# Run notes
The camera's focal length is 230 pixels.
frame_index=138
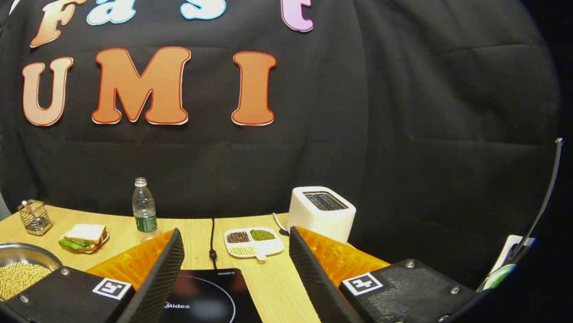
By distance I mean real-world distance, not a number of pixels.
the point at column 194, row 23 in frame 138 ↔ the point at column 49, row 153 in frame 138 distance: 82.0 cm
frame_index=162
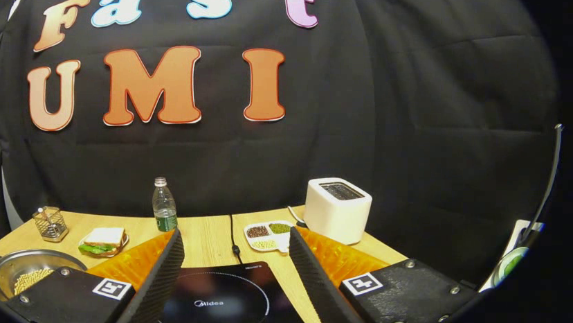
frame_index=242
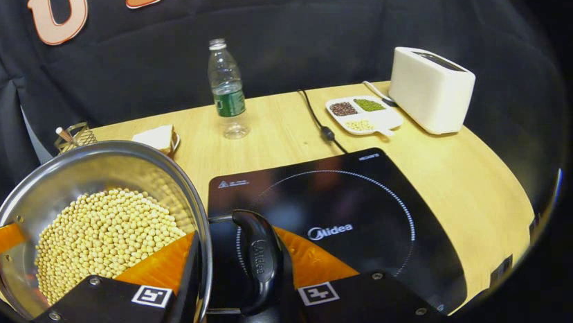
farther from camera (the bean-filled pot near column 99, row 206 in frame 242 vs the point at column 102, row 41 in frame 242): the point at column 102, row 41 in frame 242
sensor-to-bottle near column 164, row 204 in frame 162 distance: 49.9 cm
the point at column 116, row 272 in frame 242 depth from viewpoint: 14.2 cm
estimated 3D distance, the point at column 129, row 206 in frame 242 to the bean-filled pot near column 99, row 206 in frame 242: 4.9 cm
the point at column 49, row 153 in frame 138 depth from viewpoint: 47.7 cm
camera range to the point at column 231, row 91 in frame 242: 39.1 cm
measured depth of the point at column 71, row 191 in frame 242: 18.5 cm
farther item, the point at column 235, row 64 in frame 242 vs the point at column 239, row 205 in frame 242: the point at column 235, row 64 in frame 242
